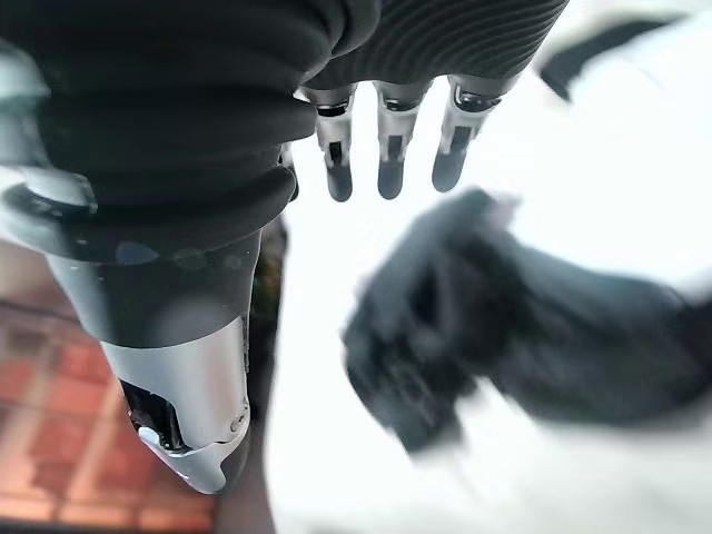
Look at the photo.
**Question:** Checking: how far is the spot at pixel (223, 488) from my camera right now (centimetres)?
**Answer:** About 11.9 centimetres.

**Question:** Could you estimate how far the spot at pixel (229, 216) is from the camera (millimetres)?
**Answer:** About 62 millimetres.

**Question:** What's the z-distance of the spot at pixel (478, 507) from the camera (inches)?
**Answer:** About 14.8 inches.

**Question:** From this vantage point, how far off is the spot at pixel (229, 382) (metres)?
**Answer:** About 0.088 metres.

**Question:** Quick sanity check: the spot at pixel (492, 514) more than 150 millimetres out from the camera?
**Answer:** Yes.

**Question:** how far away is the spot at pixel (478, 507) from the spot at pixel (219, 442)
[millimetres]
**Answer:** About 383 millimetres.

